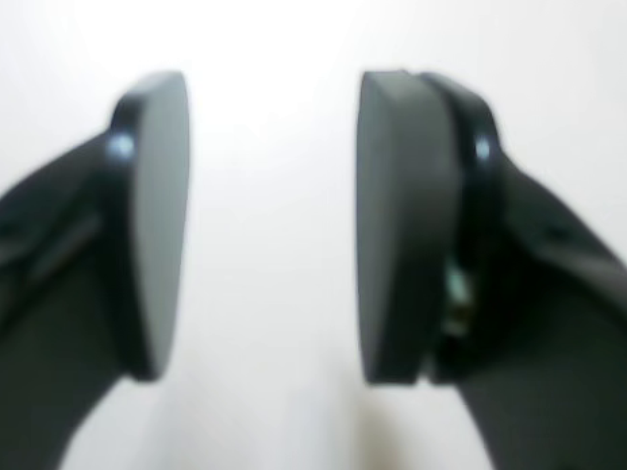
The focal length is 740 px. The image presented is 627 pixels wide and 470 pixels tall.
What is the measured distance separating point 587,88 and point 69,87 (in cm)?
14.0

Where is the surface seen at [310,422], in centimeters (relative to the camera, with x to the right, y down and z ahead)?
(-0.1, 4.4, 18.2)

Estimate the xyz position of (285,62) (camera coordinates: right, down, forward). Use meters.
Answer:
(-0.008, -0.047, 0.197)

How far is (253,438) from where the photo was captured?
18.1 cm

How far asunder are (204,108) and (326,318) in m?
0.06

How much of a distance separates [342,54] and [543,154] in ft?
0.20

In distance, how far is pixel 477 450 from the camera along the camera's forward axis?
182 millimetres

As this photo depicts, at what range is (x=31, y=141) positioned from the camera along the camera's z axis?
0.628ft

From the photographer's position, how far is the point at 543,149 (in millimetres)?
195

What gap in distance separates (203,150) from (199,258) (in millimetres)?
29

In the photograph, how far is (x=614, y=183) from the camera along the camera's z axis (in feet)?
0.64

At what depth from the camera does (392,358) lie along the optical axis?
99 mm

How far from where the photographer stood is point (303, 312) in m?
0.19

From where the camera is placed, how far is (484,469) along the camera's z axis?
0.18 metres

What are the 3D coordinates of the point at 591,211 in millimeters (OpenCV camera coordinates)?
(71, -7, 193)

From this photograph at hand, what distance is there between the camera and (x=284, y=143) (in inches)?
7.60
